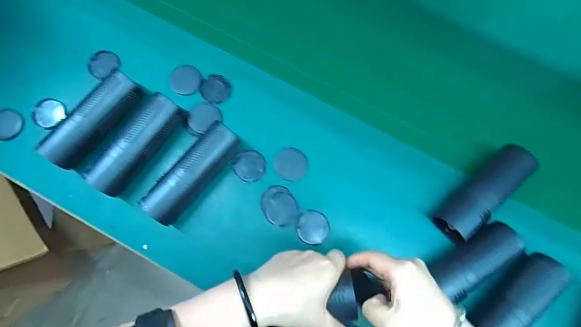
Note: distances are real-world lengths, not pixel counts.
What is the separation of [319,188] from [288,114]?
136mm

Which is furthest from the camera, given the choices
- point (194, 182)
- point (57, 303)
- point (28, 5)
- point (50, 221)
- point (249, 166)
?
point (57, 303)

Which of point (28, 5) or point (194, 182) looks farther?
point (28, 5)

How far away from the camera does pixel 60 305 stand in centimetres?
108.1

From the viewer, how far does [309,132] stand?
55.9 cm

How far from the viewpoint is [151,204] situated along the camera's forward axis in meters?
0.45

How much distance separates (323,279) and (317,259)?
2.3cm

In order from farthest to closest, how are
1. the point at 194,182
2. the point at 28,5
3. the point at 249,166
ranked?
1. the point at 28,5
2. the point at 249,166
3. the point at 194,182

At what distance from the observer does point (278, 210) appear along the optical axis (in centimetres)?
50.8

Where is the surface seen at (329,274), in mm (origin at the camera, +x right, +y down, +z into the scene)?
(39, 112, 335)

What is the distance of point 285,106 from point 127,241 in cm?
32.5

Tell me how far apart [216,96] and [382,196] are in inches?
12.31

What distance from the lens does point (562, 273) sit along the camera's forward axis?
17.66 inches

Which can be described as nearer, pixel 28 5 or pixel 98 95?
pixel 98 95

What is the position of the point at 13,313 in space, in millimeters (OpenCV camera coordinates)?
(-545, 295, 651)

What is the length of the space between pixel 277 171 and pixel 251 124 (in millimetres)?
93

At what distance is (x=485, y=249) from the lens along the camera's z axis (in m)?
0.46

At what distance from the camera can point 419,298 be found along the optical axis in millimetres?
302

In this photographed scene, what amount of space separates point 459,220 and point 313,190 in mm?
212

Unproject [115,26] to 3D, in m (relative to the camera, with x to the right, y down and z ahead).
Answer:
(-0.300, -0.235, 0.569)

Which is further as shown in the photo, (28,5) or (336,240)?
(28,5)

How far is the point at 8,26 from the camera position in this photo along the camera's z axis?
1.889 ft

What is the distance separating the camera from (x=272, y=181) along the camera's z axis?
1.694ft
